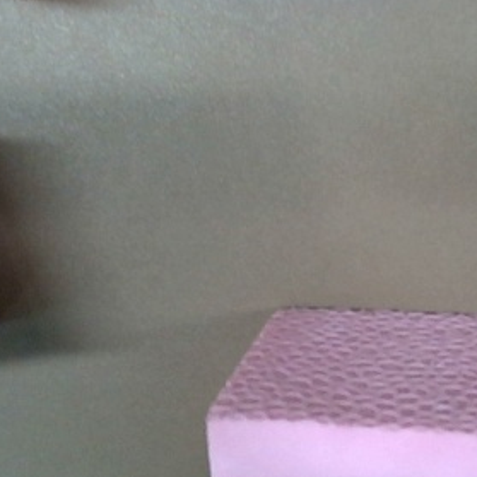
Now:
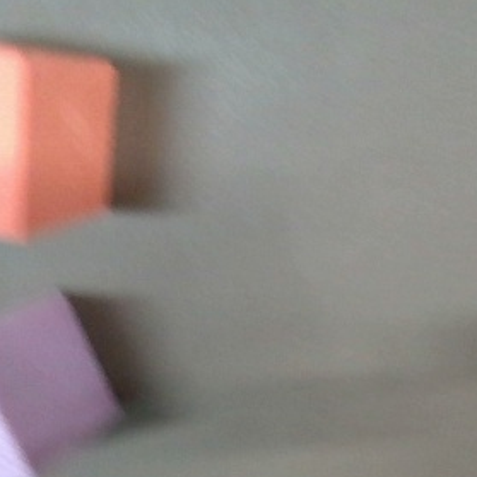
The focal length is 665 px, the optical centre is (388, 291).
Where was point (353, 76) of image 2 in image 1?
out of view
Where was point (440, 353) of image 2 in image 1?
out of view
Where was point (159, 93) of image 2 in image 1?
out of view
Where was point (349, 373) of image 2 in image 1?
[366, 308]
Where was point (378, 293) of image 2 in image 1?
[432, 184]
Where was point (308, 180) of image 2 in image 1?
out of view
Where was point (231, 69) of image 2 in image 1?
out of view
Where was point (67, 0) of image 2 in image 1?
out of view
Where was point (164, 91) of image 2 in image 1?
out of view
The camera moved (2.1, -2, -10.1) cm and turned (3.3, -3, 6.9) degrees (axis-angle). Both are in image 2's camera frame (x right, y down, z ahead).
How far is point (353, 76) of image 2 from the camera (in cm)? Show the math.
In image 1: out of view, so can't triangulate
Estimated depth ≈ 24.7 cm
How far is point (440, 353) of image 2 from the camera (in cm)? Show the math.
In image 1: out of view, so can't triangulate
Estimated depth ≈ 27.4 cm
